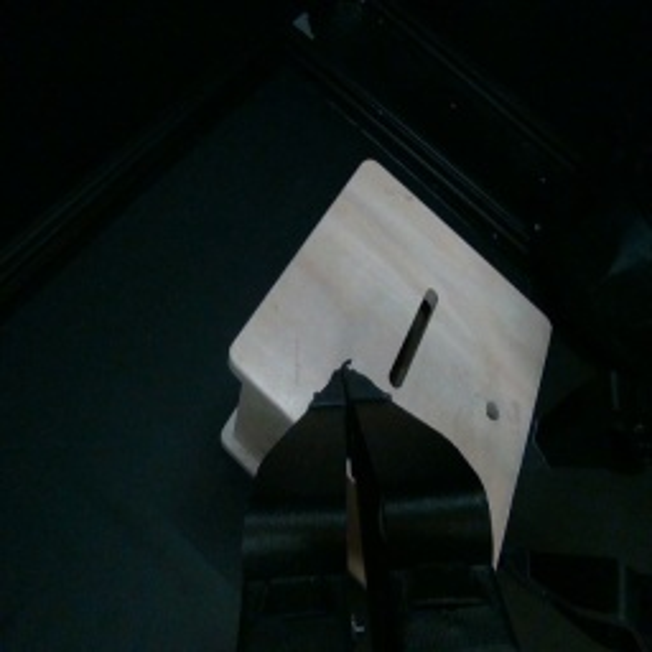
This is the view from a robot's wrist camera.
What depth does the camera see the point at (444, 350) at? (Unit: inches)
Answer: 8.9 in.
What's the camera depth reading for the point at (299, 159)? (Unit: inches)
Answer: 16.1 in.
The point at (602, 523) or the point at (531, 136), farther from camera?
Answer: The point at (531, 136).
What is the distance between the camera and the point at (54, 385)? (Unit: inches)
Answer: 10.5 in.
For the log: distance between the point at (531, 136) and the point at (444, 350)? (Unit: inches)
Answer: 16.4 in.
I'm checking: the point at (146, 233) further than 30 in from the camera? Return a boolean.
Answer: False
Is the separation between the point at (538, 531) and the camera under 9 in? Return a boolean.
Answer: False
